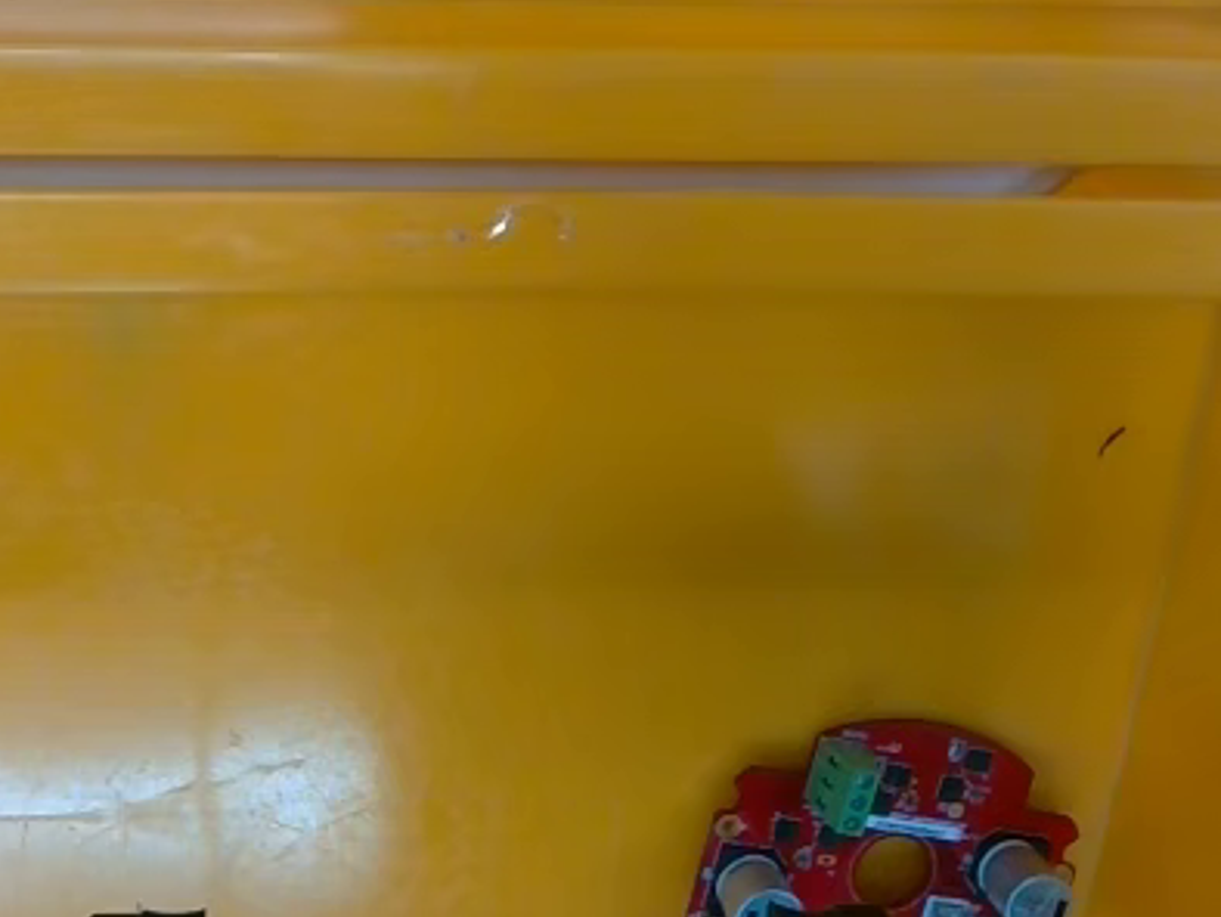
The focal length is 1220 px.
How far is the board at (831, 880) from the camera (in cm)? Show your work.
Actual size ≈ 8.6 cm
Opposite edges: (694, 882), (1069, 877)
Apparent size = √((1069 − 694)² + (882 − 877)²) = 375 px
Distance = focal length × actual size ÷ apparent size = 1220 × 8.6 ÷ 375 = 28.0 cm
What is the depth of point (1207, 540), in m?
0.26
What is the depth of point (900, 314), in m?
0.24
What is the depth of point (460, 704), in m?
0.27
